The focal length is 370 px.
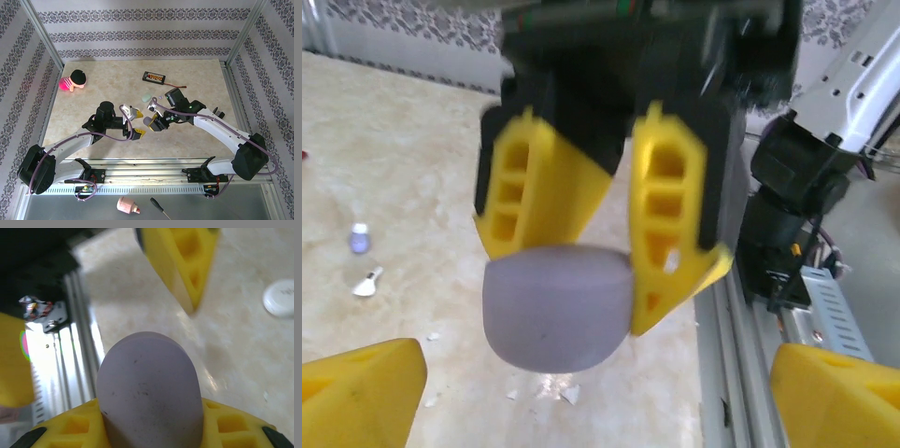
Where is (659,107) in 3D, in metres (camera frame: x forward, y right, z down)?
(0.094, 0.017, -0.031)

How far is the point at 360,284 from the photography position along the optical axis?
293 mm

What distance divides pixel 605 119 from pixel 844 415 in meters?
0.115

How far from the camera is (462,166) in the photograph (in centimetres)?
45.5

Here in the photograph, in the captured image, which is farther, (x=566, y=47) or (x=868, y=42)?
(x=868, y=42)

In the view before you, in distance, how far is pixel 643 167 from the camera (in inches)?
3.84

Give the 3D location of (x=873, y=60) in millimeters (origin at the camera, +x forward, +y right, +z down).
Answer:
(291, 223, -133)

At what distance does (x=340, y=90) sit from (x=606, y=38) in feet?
1.966

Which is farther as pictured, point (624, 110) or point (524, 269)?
point (624, 110)

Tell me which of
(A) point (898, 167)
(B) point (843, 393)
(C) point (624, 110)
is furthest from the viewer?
(A) point (898, 167)

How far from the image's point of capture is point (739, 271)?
15.69 inches

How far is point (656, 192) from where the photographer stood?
98 millimetres

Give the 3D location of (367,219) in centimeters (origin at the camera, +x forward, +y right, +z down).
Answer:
(36.2, -22.7, -0.7)

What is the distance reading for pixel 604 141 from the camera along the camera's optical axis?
144 mm

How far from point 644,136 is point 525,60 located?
0.051 meters

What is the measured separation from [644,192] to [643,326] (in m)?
0.038

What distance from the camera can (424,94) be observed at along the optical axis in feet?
1.889

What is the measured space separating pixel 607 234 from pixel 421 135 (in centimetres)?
29.1

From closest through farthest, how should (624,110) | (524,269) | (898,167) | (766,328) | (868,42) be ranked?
(524,269)
(624,110)
(868,42)
(766,328)
(898,167)

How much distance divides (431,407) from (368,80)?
54.8 centimetres

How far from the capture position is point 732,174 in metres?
0.091

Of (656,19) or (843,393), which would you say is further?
(656,19)

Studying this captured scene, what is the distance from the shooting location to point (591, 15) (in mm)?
106
